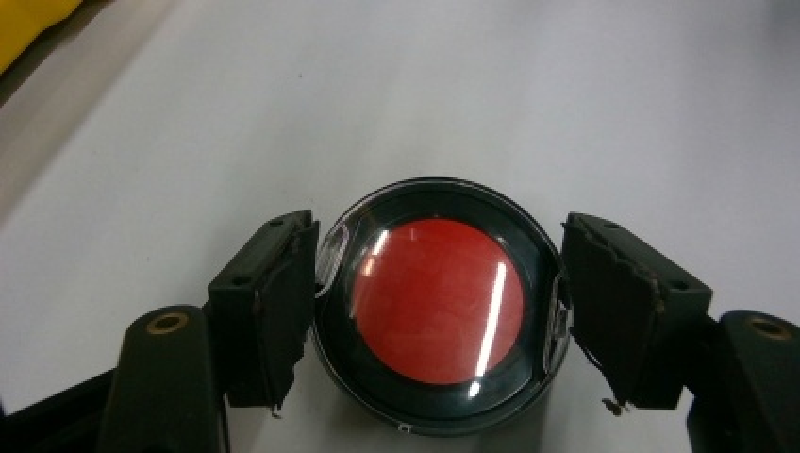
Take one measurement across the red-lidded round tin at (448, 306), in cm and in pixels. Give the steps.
Physical size ≈ 5.0 cm
Edges: (317, 306), (565, 306)
Size in the image = 565 − 317 = 248 px
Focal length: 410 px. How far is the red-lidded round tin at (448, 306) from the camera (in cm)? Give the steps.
Distance = focal length × physical size ÷ size in the image = 410 × 5.0 ÷ 248 = 8.3 cm
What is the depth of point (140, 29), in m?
0.16
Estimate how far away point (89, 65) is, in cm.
15.5
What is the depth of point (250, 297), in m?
0.06
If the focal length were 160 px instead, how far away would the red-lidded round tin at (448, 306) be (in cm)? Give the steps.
Distance = focal length × physical size ÷ size in the image = 160 × 5.0 ÷ 248 = 3.2 cm
